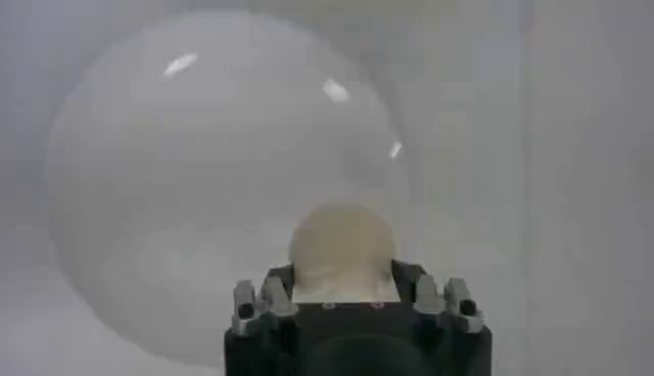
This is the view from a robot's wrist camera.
Given the plate near (x=152, y=193) and the point at (x=405, y=125), return the one farther from the camera.
Answer:
The point at (x=405, y=125).
Which is closer to the camera if you compare the point at (x=188, y=71) and the bun near (x=342, y=248)?
Answer:
The bun near (x=342, y=248).
I need the depth offset of the point at (x=494, y=113) relative to the point at (x=254, y=115), please. I need it in centimeters.
Answer:
About 8.7 cm.
Please tell me whether the point at (x=581, y=269) or the point at (x=75, y=267) is farther from the camera.
Answer:
The point at (x=581, y=269).
What's the depth to the point at (x=349, y=147) (centimeters)?
Answer:
About 33.7 cm.
